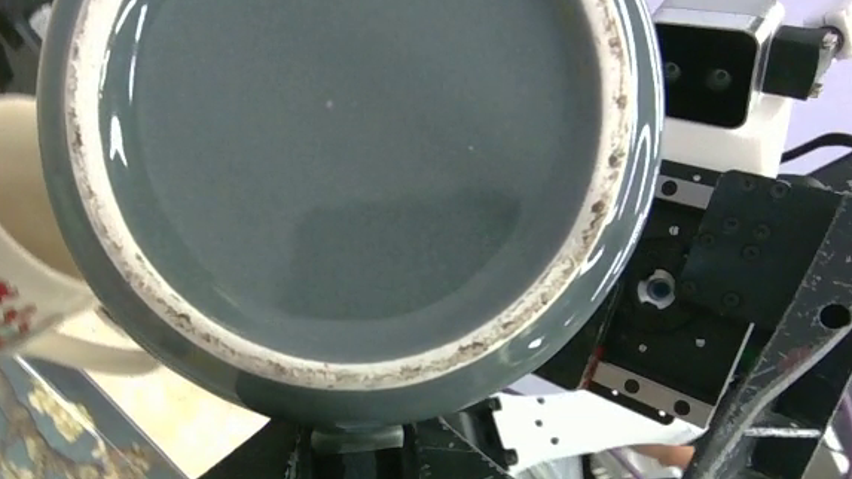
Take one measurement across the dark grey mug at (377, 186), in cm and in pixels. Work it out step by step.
Actual span ≈ 9.0 cm
Edge pixels: (49, 186), (653, 186)
Apparent span = 653 − 49 = 604 px
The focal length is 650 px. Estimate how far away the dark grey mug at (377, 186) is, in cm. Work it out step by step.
Depth = focal length × actual span ÷ apparent span = 650 × 9.0 ÷ 604 = 9.7 cm
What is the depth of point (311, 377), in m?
0.094
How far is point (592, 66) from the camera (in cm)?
9.4
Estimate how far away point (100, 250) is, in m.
0.095
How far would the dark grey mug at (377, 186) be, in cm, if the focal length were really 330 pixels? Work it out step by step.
Depth = focal length × actual span ÷ apparent span = 330 × 9.0 ÷ 604 = 4.9 cm
